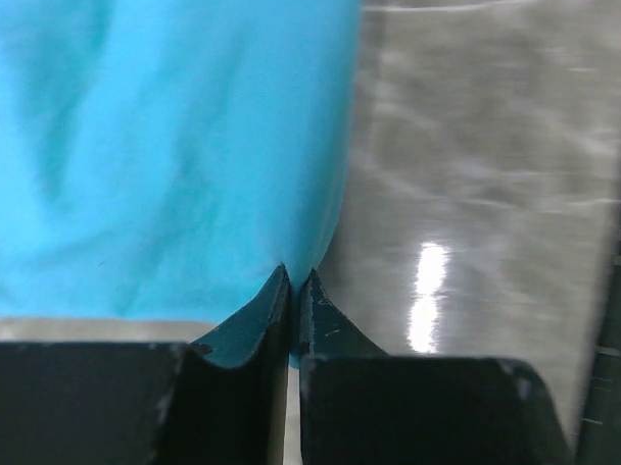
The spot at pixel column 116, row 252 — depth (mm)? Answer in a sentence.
Judging by eye, the spot at pixel column 116, row 252 is 178 millimetres from the camera.

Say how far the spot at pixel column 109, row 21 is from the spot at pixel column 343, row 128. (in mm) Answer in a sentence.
The distance separating the spot at pixel column 109, row 21 and the spot at pixel column 343, row 128 is roughly 108 millimetres.

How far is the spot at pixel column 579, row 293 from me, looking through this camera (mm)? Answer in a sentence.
The camera sees the spot at pixel column 579, row 293 at a depth of 174 millimetres.

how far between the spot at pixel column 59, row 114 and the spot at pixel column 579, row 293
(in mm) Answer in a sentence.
The real-world distance between the spot at pixel column 59, row 114 and the spot at pixel column 579, row 293 is approximately 241 millimetres.

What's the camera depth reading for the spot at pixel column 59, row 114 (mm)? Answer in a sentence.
Looking through the camera, the spot at pixel column 59, row 114 is about 173 millimetres away.

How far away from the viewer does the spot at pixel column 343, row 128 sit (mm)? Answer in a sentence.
The camera is separated from the spot at pixel column 343, row 128 by 172 millimetres.

